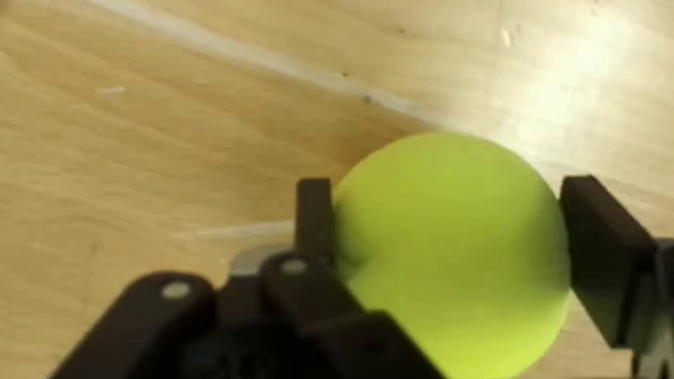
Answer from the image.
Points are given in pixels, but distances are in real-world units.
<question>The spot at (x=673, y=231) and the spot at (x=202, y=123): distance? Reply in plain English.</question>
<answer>From the spot at (x=673, y=231) to the spot at (x=202, y=123) it is 14.0 centimetres.</answer>
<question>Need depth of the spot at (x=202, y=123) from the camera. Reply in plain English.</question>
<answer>The distance from the camera to the spot at (x=202, y=123) is 17.5 centimetres.</answer>
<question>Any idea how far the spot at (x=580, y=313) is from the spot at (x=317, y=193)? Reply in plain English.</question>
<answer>From the spot at (x=580, y=313) to the spot at (x=317, y=193) it is 10.2 centimetres.</answer>
